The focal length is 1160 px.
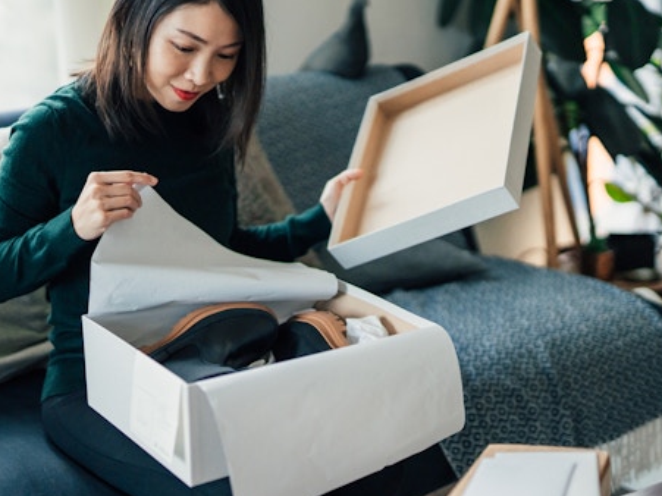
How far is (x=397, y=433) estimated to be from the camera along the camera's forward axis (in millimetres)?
1275

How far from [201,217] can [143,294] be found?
246 millimetres

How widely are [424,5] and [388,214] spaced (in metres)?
1.37

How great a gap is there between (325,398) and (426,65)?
1.90 m

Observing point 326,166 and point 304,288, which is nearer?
point 304,288

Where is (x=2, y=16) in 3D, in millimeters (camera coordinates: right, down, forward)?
(-660, -464, 2336)

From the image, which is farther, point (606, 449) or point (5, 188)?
point (606, 449)

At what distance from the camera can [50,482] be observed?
1.44 meters

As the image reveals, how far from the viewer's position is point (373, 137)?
1887 millimetres

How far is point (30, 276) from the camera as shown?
1431 millimetres

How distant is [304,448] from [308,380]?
2.8 inches

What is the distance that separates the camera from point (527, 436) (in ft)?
6.09

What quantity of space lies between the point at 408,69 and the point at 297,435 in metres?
1.57

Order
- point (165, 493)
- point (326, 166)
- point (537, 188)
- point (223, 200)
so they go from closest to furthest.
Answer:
1. point (165, 493)
2. point (223, 200)
3. point (326, 166)
4. point (537, 188)

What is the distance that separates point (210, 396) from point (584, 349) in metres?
1.00

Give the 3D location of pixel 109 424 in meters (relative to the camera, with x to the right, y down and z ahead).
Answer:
(-0.28, 0.22, 1.45)

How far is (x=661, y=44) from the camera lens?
2785 millimetres

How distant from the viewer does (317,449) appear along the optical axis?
1.20 m

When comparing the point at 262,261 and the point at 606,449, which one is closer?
the point at 262,261

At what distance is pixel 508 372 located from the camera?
73.2 inches

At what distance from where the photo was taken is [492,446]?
1226 mm

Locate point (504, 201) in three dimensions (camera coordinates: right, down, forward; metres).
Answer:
(0.23, -0.06, 1.53)

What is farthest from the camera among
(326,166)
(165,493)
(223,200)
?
(326,166)
